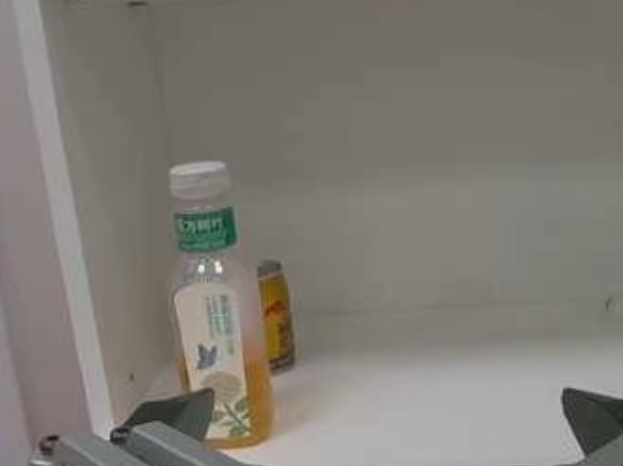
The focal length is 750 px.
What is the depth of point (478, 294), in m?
0.774
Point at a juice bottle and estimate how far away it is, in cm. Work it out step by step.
Location: (218, 338)
Edges: (193, 164), (236, 447)
Size in pixels = √((236 - 193)² + (447 - 164)²) = 286 px
True size ≈ 20.4 cm
Distance = focal length × true size / size in pixels = 750 × 20.4 / 286 = 53.5 cm
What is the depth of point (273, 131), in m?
0.741
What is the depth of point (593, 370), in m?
0.615
